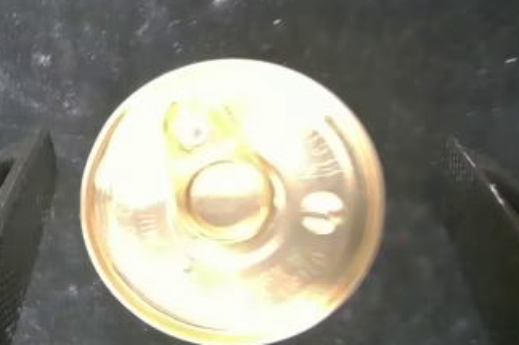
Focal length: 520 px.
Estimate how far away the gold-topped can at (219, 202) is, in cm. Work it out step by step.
True span ≈ 6.6 cm
Edges: (81, 202), (384, 202)
Span in the image = 384 - 81 = 303 px
Depth = focal length * true span / span in the image = 520 * 6.6 / 303 = 11.3 cm
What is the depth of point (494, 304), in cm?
10.2
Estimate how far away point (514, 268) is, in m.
0.10
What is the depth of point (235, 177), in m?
0.11
